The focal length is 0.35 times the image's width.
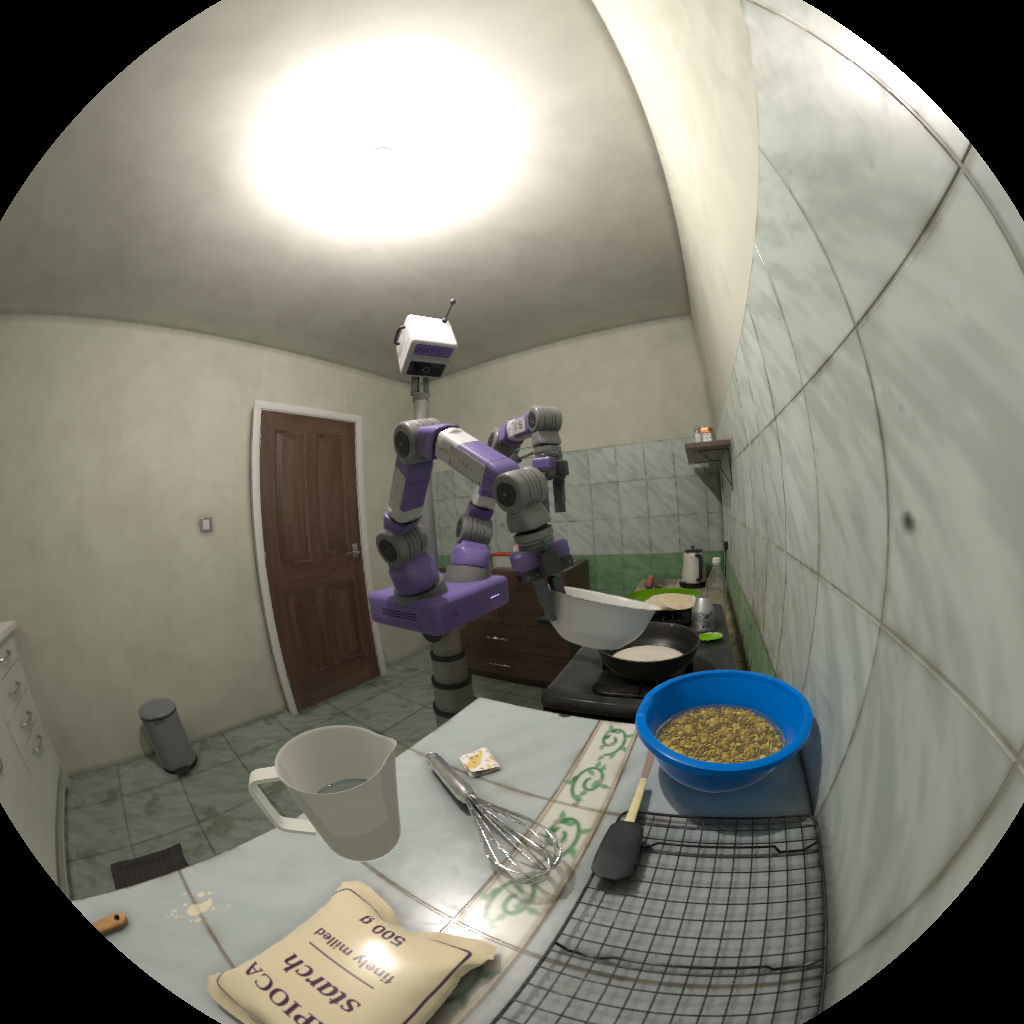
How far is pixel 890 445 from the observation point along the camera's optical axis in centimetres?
15.7

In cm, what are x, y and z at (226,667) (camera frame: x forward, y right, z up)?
(152.5, -174.4, -95.0)

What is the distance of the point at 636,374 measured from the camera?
2224 mm

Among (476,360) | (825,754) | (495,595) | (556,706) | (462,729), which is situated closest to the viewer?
(825,754)

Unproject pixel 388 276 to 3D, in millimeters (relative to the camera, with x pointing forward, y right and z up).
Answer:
(1486, -642, 1224)

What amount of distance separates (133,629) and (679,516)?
337.3cm

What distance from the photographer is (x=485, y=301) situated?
6.140 ft

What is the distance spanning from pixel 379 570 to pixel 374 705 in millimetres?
1105

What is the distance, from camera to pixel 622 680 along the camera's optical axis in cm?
69.4

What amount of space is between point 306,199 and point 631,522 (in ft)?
8.29

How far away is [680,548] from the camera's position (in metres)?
2.14

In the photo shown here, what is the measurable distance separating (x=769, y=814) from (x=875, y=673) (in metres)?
0.20

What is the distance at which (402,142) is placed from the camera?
2.234ft

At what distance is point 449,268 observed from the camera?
1505 mm

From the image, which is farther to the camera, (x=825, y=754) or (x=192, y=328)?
(x=192, y=328)

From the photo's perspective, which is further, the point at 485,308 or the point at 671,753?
the point at 485,308

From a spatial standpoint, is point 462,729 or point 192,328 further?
point 192,328

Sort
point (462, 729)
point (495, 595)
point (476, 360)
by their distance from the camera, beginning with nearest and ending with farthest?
1. point (462, 729)
2. point (495, 595)
3. point (476, 360)

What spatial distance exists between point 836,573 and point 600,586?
221.0 centimetres

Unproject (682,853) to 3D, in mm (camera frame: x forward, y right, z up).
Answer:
(207, 171, -343)

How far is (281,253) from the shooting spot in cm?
107.8

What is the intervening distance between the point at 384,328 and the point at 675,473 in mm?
2141

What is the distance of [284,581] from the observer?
74.88 inches
